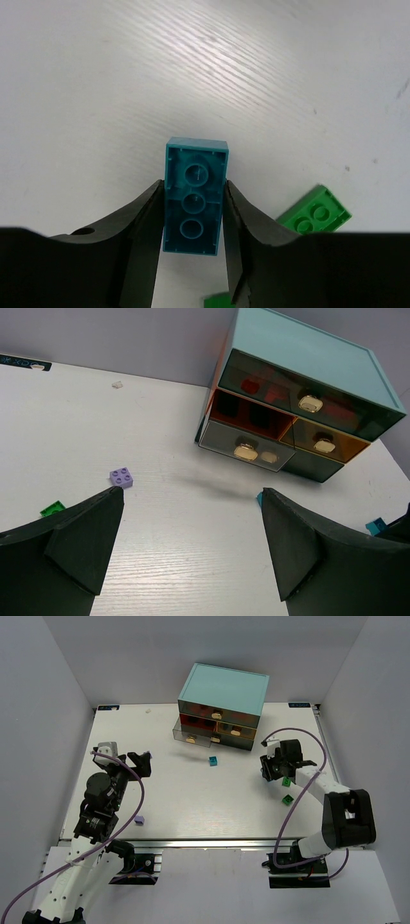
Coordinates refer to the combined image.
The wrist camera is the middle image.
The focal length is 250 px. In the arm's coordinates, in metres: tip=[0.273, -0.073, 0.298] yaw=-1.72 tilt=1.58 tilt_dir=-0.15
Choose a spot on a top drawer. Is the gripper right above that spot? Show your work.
Top drawer: pixel (308, 398)
Spot straight below the gripper: (137, 598)
Error right in the picture ≈ 0.219 m
Error up in the picture ≈ 0.279 m
Picture right, in the arm's axes = (cos(yaw), sin(yaw)) = (cos(-1.72), sin(-1.72)) = (-0.149, -0.989)
Picture up, in the arm's axes = (-sin(yaw), cos(yaw)) = (0.989, -0.149)
Move = error right × picture right + error up × picture up = 0.219 × (-0.149, -0.989) + 0.279 × (0.989, -0.149) = (0.243, -0.258) m
Target = tip + move = (0.273, -0.073) + (0.243, -0.258) = (0.516, -0.331) m
Distance to move = √(0.243² + (-0.258)²) = 0.354 m
Lined up (within 0.02 m)? 0.354 ≥ 0.02, so no
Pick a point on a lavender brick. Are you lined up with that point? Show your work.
Lavender brick: pixel (122, 476)
Spot straight below the gripper: (137, 598)
Error right in the picture ≈ -0.061 m
Error up in the picture ≈ 0.188 m
Picture right, in the arm's axes = (cos(yaw), sin(yaw)) = (cos(-1.72), sin(-1.72)) = (-0.149, -0.989)
Picture up, in the arm's axes = (-sin(yaw), cos(yaw)) = (0.989, -0.149)
Move = error right × picture right + error up × picture up = -0.061 × (-0.149, -0.989) + 0.188 × (0.989, -0.149) = (0.195, 0.032) m
Target = tip + move = (0.273, -0.073) + (0.195, 0.032) = (0.468, -0.041) m
Distance to move = √(0.195² + 0.032²) = 0.198 m
Lined up (within 0.02 m)? 0.198 ≥ 0.02, so no
